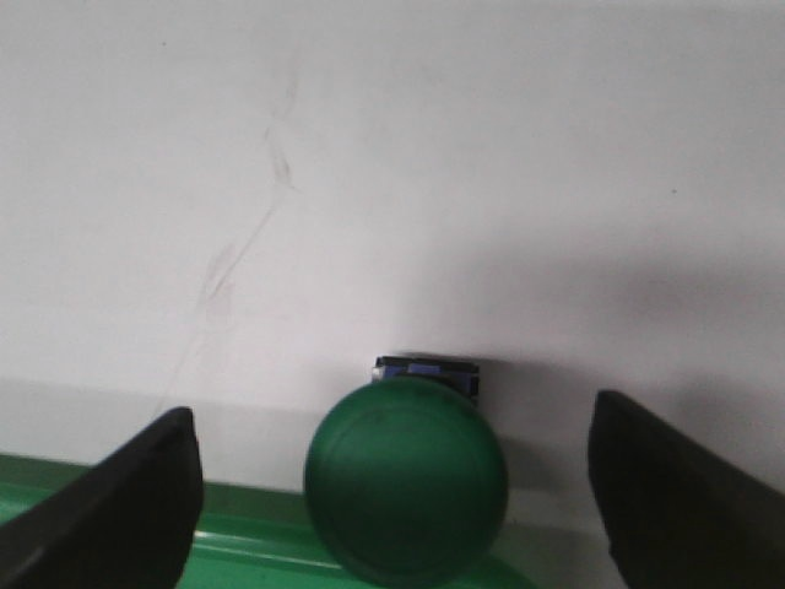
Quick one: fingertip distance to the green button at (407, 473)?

0.5 cm

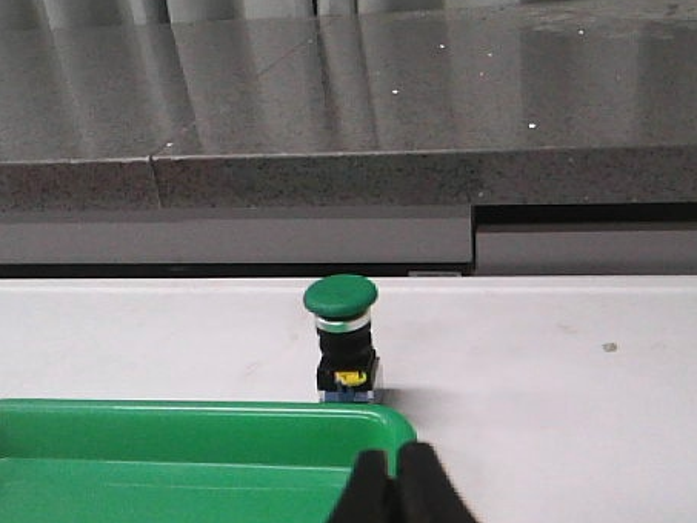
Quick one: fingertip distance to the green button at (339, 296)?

27.0 cm

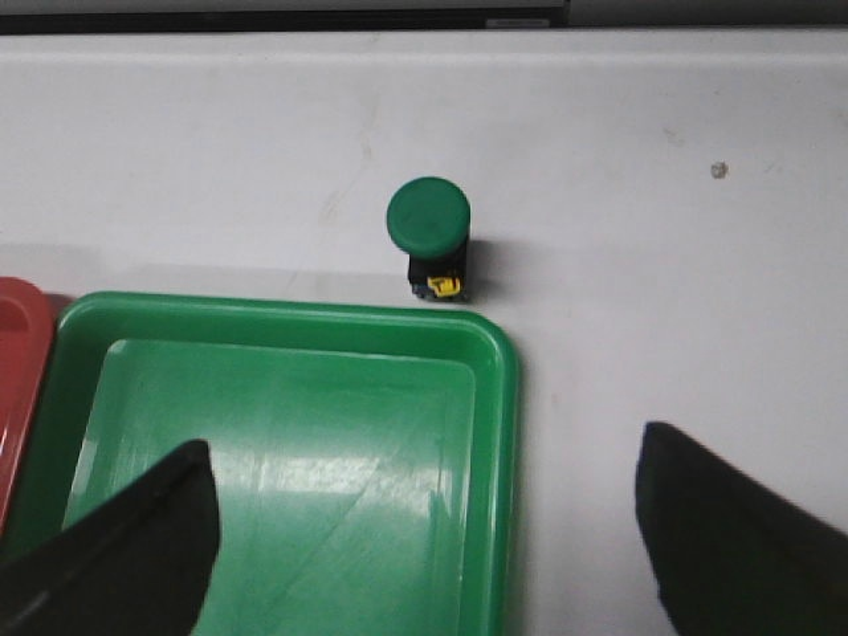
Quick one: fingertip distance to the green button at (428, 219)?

19.2 cm

